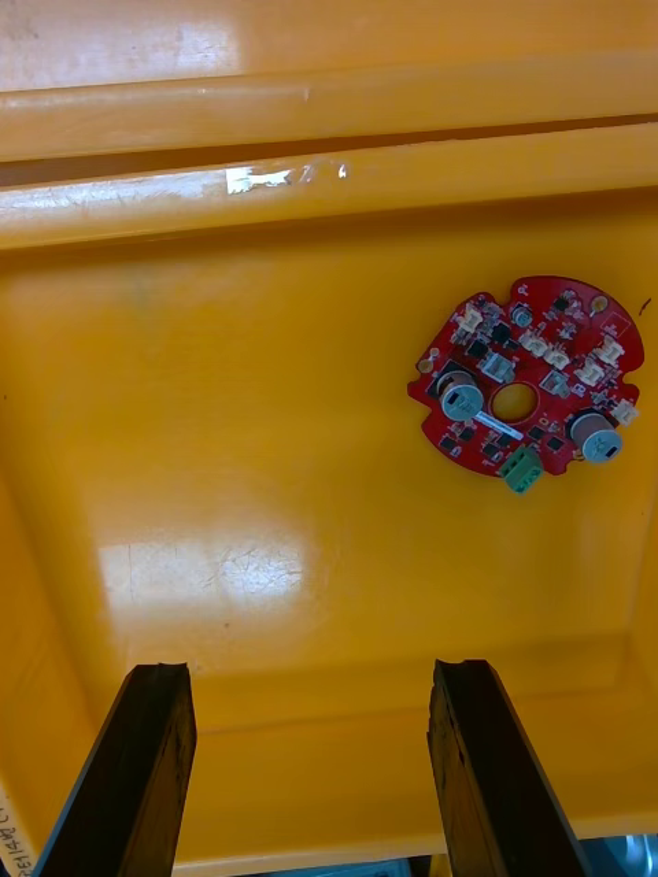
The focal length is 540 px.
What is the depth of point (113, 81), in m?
0.18
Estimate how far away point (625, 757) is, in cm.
27.4
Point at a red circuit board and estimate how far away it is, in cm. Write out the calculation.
Position in the image: (575, 326)
Edge pixels: (436, 446), (619, 306)
Span in pixels = sqrt((619 - 436)^2 + (446 - 306)^2) = 230 px
Real span ≈ 9.0 cm
Distance = focal length * real span / span in pixels = 540 * 9.0 / 230 = 21.1 cm
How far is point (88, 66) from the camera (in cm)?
18.1
